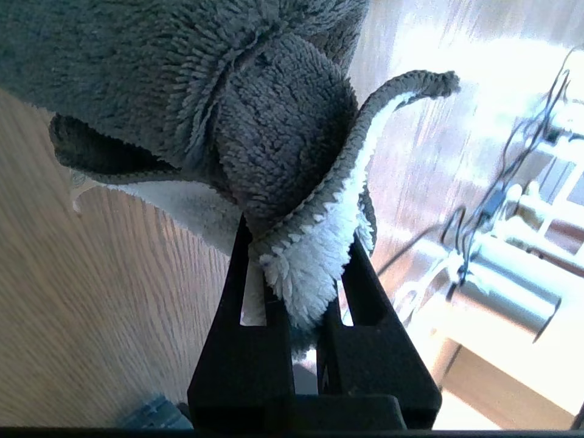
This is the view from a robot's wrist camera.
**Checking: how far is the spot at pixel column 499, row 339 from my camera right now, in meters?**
I'd say 1.597 meters.

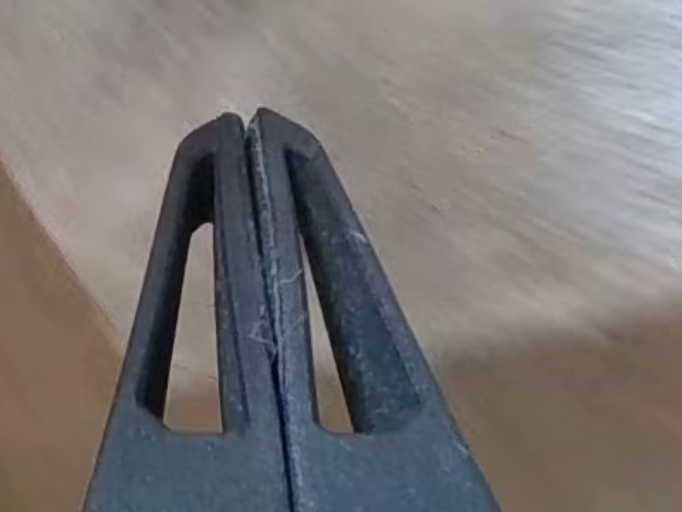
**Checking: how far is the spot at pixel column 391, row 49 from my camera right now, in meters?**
I'd say 0.278 meters.

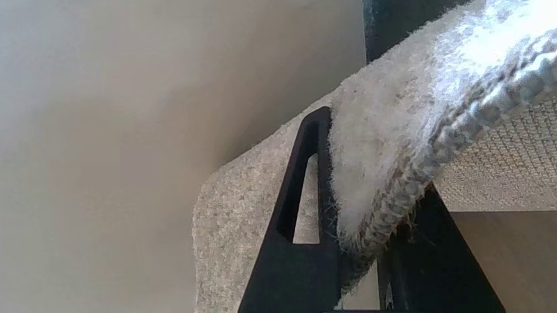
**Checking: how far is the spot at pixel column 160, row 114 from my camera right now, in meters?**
I'd say 0.223 meters.

